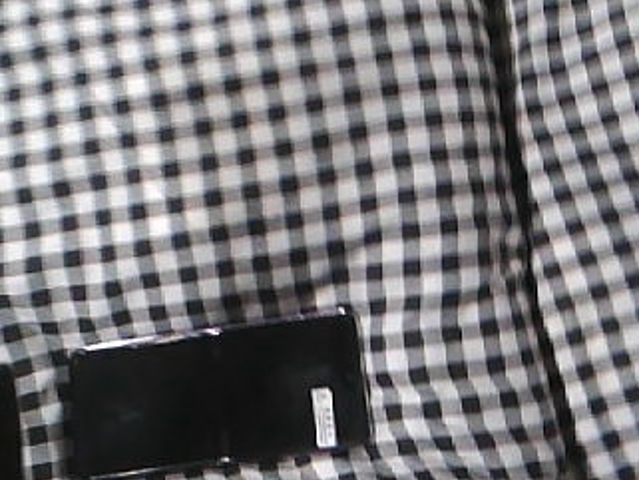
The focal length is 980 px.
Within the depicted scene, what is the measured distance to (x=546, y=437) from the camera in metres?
0.531

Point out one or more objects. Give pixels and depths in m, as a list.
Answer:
- glossy rectangle (221,393): 0.560 m

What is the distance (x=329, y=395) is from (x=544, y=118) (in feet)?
0.688

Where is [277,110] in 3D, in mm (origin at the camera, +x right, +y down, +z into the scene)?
(-22, -71, 540)

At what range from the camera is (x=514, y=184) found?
0.585 meters

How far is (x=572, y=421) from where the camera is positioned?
22.20 inches

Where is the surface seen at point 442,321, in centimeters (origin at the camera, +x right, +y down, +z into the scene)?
(6.7, 4.4, 53.0)

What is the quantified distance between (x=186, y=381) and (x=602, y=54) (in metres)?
0.311

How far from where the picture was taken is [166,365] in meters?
0.567

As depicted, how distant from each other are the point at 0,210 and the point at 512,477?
31.3cm

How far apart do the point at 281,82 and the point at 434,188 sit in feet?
0.335

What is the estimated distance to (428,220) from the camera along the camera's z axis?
0.529 m

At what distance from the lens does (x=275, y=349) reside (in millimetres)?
556

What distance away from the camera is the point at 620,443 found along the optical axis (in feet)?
1.808

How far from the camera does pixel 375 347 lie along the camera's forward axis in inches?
21.24
